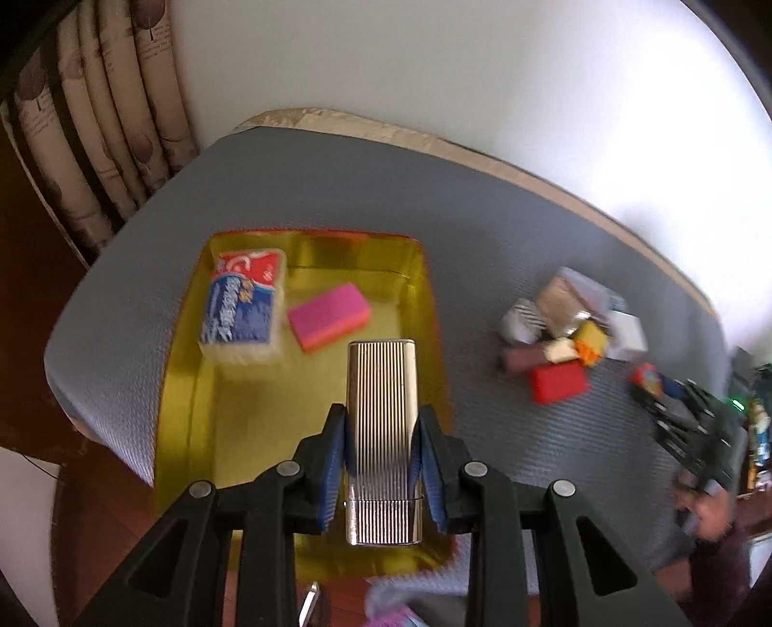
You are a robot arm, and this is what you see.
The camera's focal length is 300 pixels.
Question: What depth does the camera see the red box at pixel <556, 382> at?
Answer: 26.4 cm

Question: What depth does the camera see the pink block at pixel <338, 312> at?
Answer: 25.3 cm

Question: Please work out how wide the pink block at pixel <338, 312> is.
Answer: 4.0 cm

